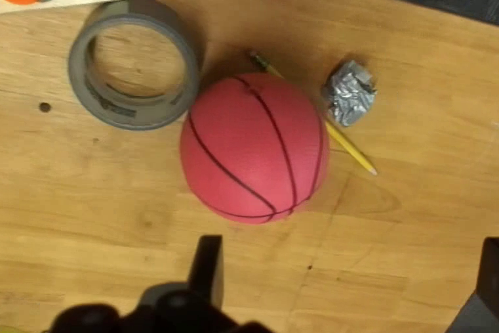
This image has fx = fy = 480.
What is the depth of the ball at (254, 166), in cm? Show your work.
Physical span ~ 11.0 cm
Edges: (254, 73), (254, 223)
Span in the image = 223 - 73 = 150 px
Depth = focal length * physical span / span in the image = 480 * 11.0 / 150 = 35.2 cm
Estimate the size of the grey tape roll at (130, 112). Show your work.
Physical span ~ 9.4 cm
Edges: (118, 1), (148, 130)
Span in the image = sqrt((148 - 118)**2 + (130 - 1)**2) = 132 px
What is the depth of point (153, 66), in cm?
39.6
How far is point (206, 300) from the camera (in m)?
0.116
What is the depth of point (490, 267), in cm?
15.5
